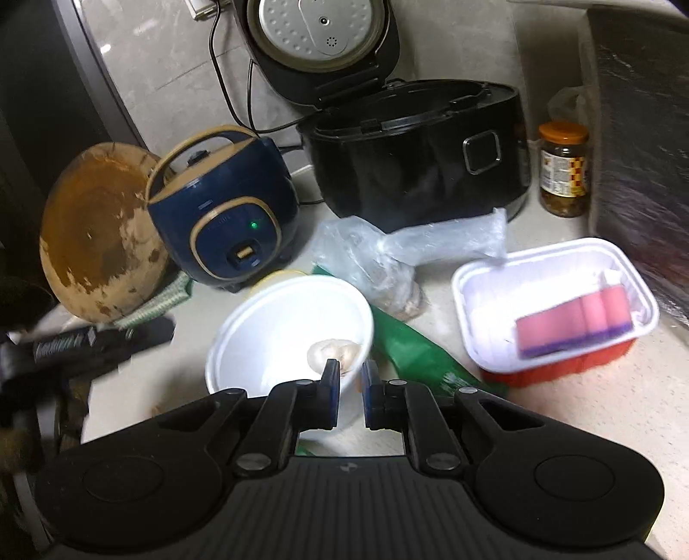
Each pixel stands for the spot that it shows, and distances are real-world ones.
A straight line from the spot at pixel (607, 424) to the spot at pixel (331, 269) would be 0.302m long.
Along the camera's viewing axis, the spot at pixel (484, 406) is 0.080m out.
The distance separating the spot at pixel (163, 210) and the spot at pixel (117, 78) is roughly 0.343m.
